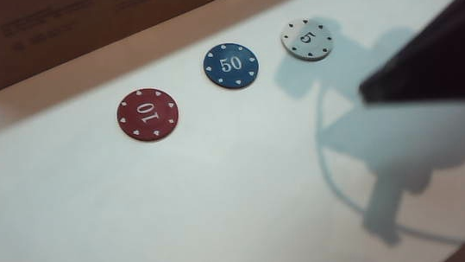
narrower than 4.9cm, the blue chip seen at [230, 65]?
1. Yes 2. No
1
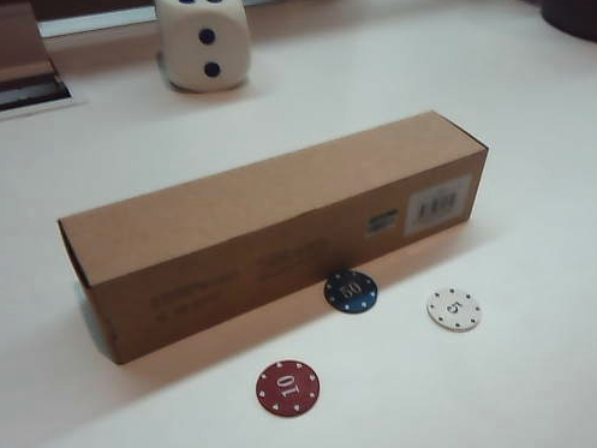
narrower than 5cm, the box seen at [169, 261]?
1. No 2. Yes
1
